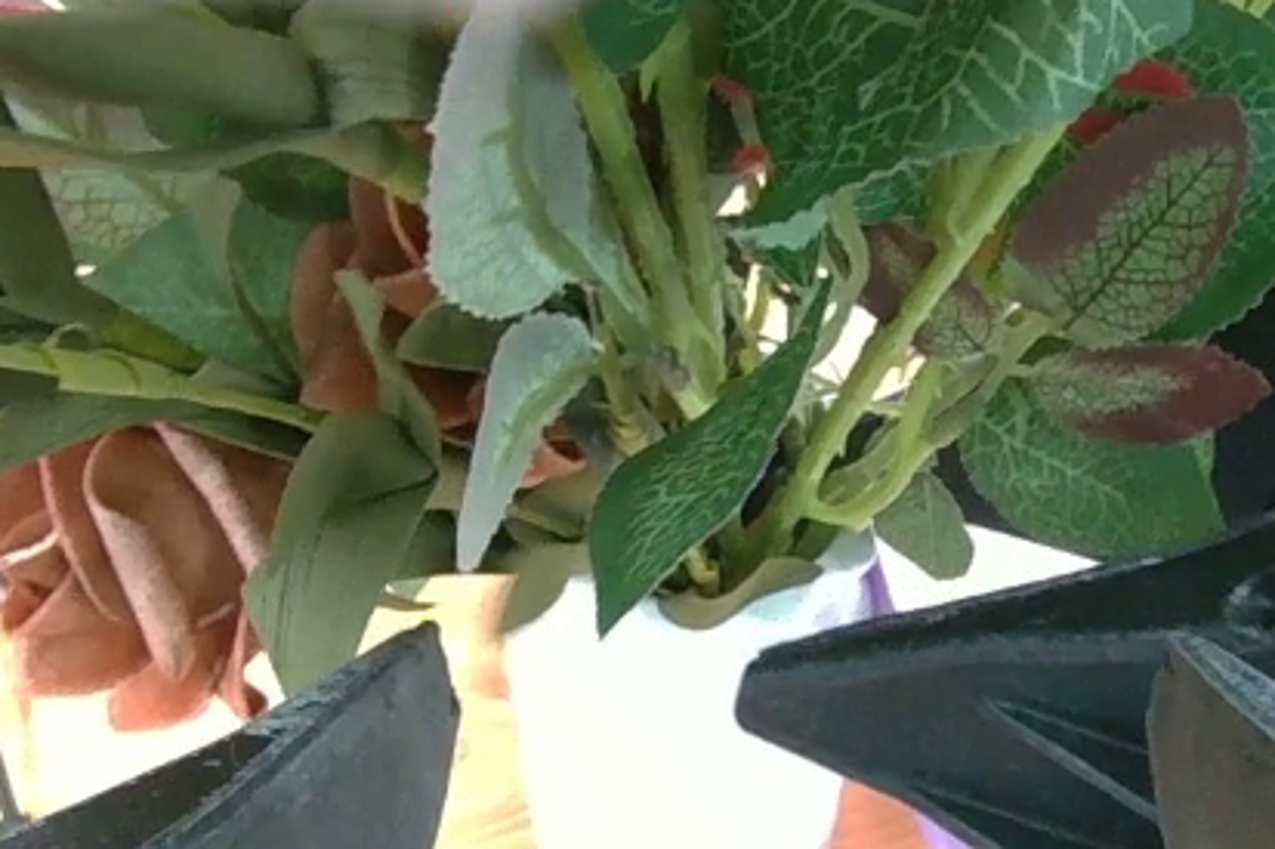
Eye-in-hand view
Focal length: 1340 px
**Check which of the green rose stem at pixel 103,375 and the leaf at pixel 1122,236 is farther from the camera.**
leaf

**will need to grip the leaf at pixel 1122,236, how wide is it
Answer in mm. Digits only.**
21

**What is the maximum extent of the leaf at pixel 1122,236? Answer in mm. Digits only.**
34

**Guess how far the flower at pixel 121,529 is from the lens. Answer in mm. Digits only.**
140

